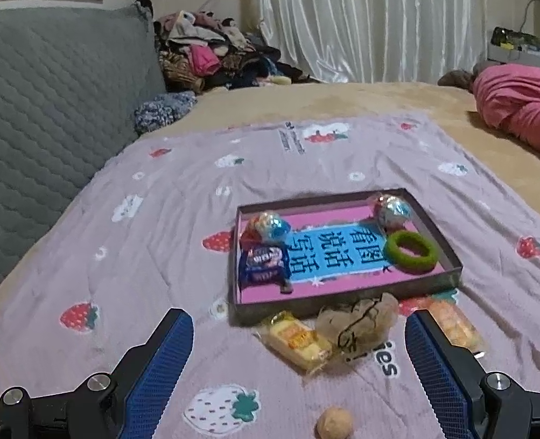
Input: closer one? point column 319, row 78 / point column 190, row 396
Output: Point column 190, row 396
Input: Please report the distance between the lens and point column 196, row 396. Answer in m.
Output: Approx. 0.30 metres
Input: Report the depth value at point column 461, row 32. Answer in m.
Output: Approx. 2.33 metres
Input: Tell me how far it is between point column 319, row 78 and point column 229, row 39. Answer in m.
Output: Approx. 0.79 metres
